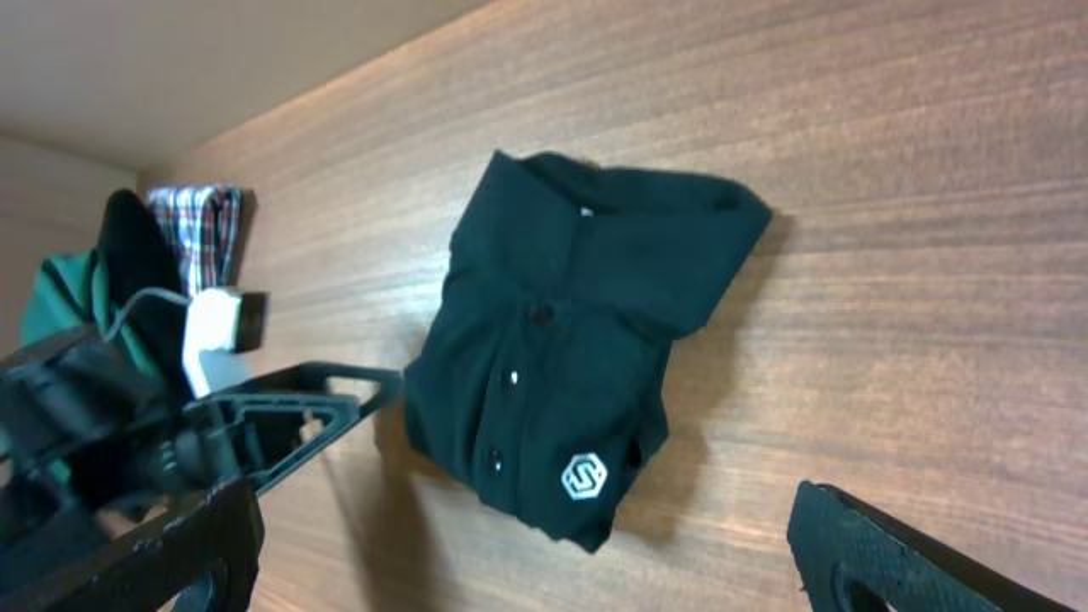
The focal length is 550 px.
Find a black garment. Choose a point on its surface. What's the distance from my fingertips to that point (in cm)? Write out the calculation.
Where the fingertips would meet: pixel (537, 507), depth: about 9.5 cm
Black garment: pixel (599, 254), depth: about 30.9 cm
Ahead = object depth - fingertip depth = 30.9 - 9.5 = 21.4 cm
Right of the fingertips: about 3.4 cm
Down from the fingertips: about -6.3 cm
Total distance = sqrt(ahead^2 + right^2 + down^2) = sqrt(21.4^2 + 3.4^2 + (-6.3)^2) = 22.6 cm
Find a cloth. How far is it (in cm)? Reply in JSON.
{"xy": [198, 211], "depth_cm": 62.0}
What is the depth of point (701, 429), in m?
0.301
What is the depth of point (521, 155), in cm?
40.5
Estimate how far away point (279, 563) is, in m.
0.511
